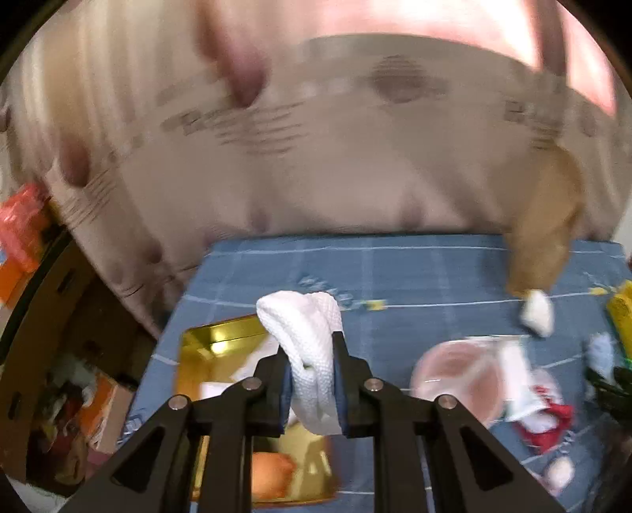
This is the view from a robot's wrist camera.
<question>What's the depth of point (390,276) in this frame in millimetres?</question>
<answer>~374 millimetres</answer>
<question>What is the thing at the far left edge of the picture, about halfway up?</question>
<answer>It is a crinkled, shiny red plastic bag or wrapper.</answer>
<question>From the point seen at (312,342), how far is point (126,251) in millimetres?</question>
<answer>~617 millimetres</answer>
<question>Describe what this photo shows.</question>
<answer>A dark gripper holds a piece of white cloth over a gold tray on a blue-covered table, with assorted items on the right and a patterned curtain behind.</answer>
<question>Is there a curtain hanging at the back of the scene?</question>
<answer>Yes, there is.</answer>
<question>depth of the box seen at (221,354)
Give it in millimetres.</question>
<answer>~321 millimetres</answer>
